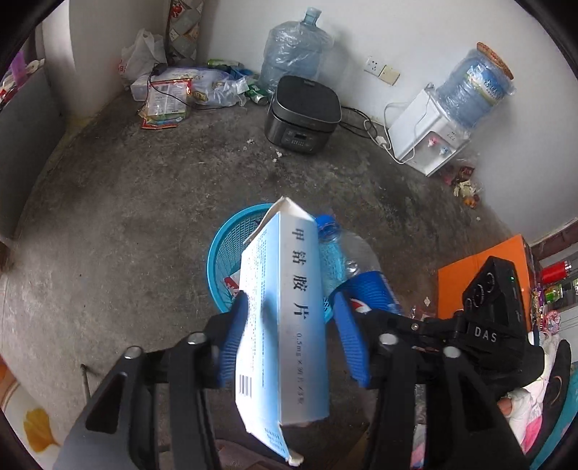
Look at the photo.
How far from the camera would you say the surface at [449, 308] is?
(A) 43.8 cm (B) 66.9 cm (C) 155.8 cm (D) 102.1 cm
B

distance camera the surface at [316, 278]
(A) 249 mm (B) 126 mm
B

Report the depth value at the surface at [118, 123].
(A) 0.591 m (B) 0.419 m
A

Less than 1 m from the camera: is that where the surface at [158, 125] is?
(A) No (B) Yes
B

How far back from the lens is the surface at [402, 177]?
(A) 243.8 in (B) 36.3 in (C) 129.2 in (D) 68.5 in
B

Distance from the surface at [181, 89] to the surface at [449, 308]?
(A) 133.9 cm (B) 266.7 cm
A

